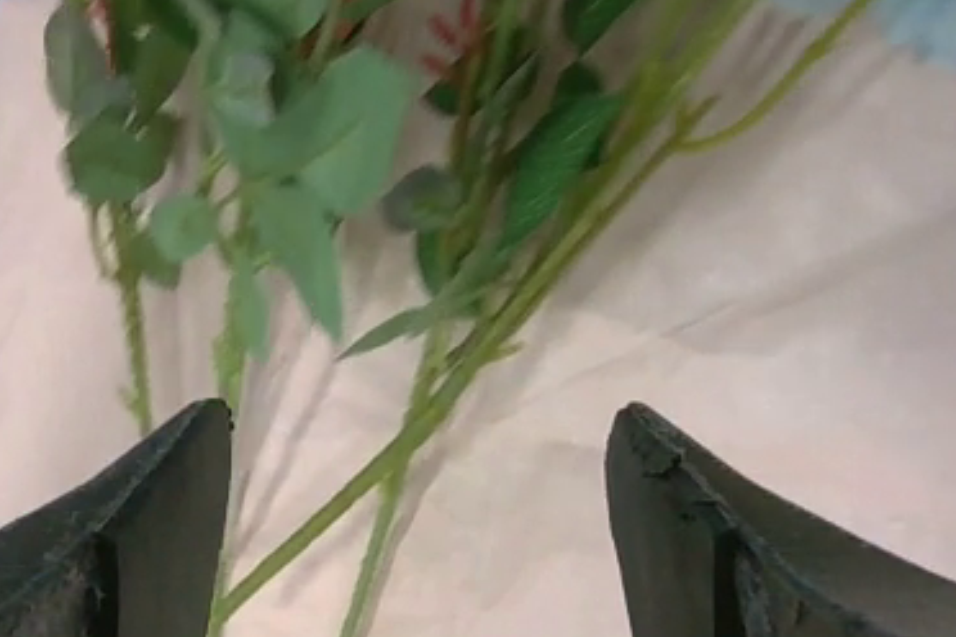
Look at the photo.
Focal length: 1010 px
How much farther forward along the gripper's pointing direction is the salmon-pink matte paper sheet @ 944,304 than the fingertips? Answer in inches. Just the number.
2.1

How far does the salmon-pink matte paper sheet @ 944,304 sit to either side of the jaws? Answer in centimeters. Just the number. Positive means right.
11.2

